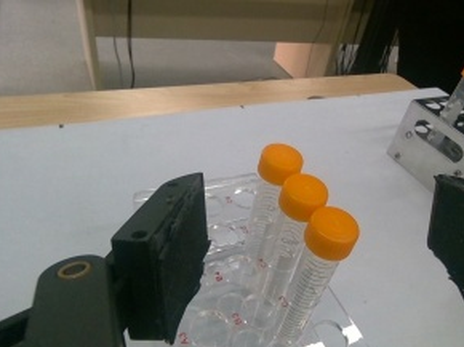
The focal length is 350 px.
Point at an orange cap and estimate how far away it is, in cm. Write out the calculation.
Pixel: (332, 232)
Edges: (319, 256), (342, 211)
Apparent size = sqrt((342 - 319)**2 + (256 - 211)**2) = 51 px
Actual size ~ 2.1 cm
Depth = focal length * actual size / apparent size = 350 * 2.1 / 51 = 14.4 cm
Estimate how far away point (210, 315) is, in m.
0.15
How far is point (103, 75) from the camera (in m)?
1.60
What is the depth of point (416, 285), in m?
0.28
